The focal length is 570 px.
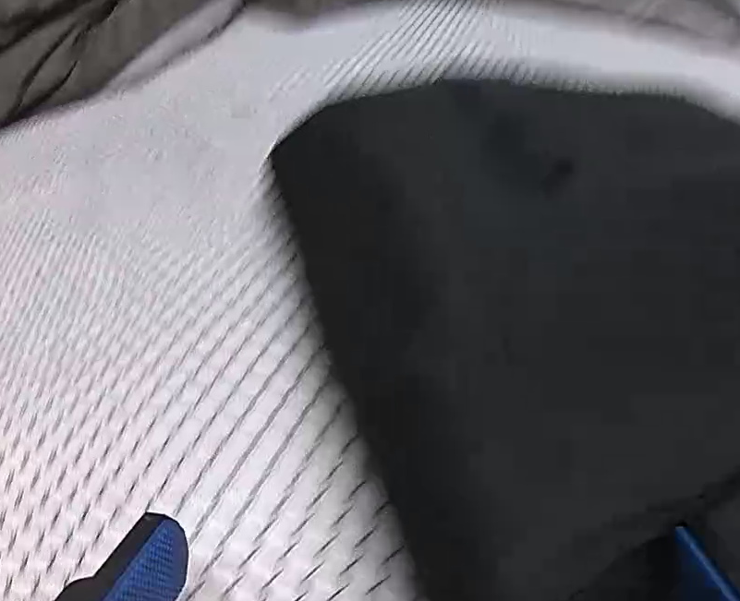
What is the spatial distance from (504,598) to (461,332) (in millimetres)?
67

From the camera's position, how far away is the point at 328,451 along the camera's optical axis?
0.560 ft

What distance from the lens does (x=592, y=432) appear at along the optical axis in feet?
0.387

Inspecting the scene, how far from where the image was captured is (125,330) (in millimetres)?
214

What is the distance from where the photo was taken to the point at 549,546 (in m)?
0.103

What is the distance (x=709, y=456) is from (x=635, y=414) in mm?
21

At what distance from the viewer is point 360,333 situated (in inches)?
6.65

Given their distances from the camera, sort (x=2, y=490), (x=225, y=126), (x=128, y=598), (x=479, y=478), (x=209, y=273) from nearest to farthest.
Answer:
(x=128, y=598) → (x=479, y=478) → (x=2, y=490) → (x=209, y=273) → (x=225, y=126)

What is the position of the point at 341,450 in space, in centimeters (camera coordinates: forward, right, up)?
(17.1, -0.9, -4.6)

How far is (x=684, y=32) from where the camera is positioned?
520mm

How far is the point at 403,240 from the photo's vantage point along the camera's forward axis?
17.4 cm

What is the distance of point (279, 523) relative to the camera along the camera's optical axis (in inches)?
6.00

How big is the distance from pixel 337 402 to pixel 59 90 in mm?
401

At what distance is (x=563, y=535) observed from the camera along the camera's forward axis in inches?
4.07

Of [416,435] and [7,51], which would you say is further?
[7,51]

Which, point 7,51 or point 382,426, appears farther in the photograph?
point 7,51

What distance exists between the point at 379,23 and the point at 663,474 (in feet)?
1.614

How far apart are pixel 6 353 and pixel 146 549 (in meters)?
0.158

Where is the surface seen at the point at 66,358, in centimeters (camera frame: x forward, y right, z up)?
(20.4, -12.1, -2.0)

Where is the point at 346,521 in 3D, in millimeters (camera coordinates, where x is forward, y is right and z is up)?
(153, -7, -62)

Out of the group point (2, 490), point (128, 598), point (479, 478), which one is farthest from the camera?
point (2, 490)

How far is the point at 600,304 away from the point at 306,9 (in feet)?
1.531

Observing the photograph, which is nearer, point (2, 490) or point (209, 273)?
point (2, 490)
